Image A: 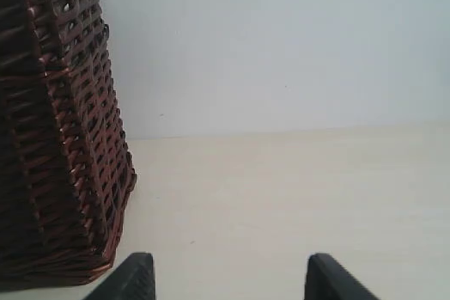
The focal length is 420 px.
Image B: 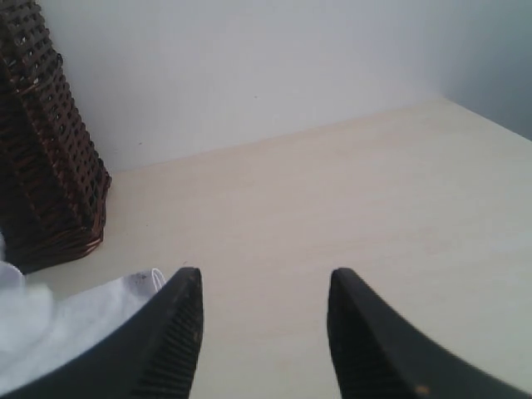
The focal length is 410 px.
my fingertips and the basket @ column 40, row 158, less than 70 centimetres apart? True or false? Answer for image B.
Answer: true
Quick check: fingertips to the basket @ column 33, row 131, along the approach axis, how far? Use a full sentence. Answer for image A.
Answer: The gripper's remaining advance to be level with the basket @ column 33, row 131 is 23.4 centimetres.
